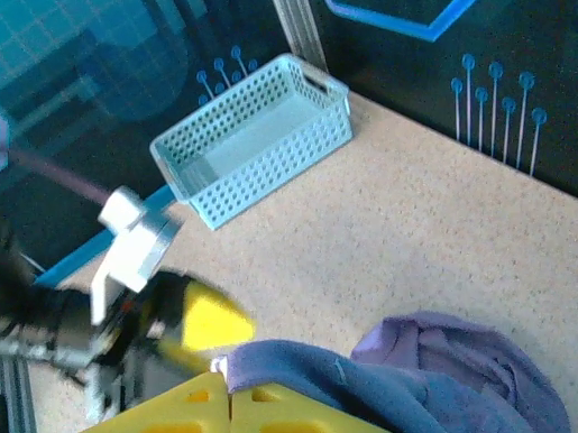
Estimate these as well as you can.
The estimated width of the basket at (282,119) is 0.30 metres.
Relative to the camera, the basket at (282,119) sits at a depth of 0.79 metres.
